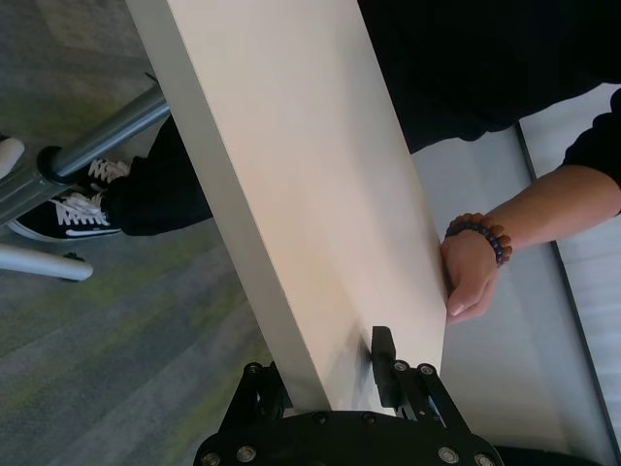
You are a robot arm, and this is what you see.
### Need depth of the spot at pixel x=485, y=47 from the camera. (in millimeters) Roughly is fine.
479 mm

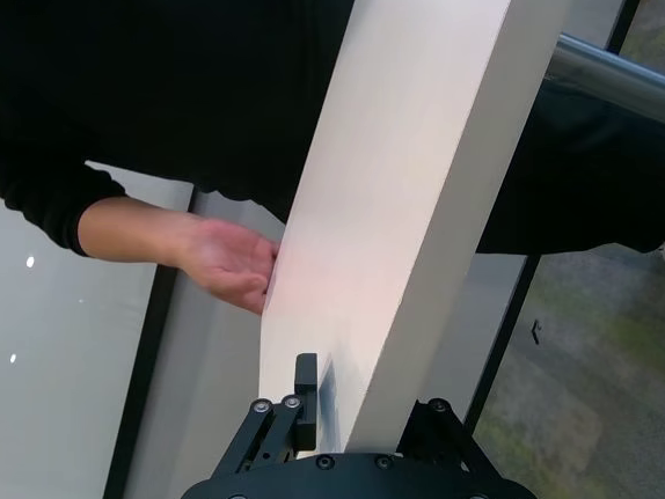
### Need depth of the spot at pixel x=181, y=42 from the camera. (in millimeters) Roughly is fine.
518 mm

